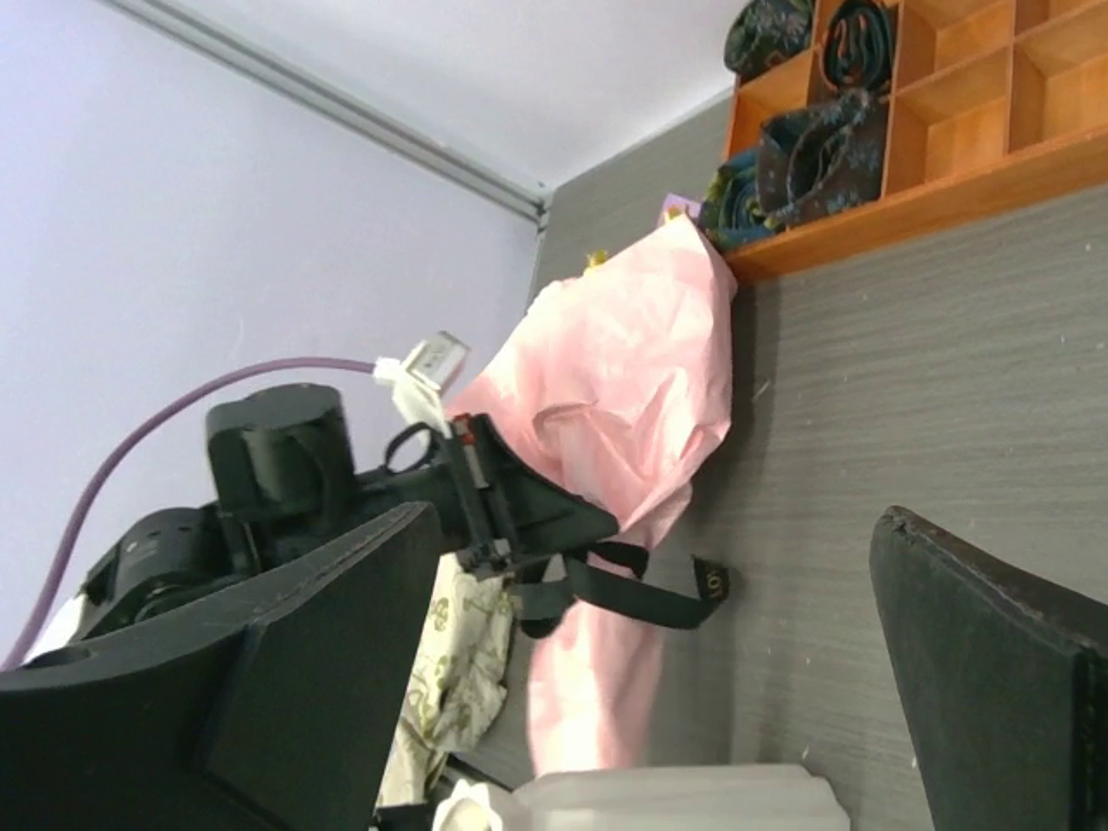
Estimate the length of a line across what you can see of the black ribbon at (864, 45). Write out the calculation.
True span ~ 5.0 cm
Edge pixels: (824, 42), (893, 48)
Span in the image = sqrt((893 - 824)**2 + (48 - 42)**2) = 69 px
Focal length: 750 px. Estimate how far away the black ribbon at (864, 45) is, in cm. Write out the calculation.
Distance from the camera = focal length * true span / span in the image = 750 * 5.0 / 69 = 54.3 cm
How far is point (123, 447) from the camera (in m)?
0.749
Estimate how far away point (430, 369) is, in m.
0.472
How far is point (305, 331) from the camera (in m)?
0.875
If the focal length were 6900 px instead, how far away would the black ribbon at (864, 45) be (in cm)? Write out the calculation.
Distance from the camera = focal length * true span / span in the image = 6900 * 5.0 / 69 = 500.0 cm
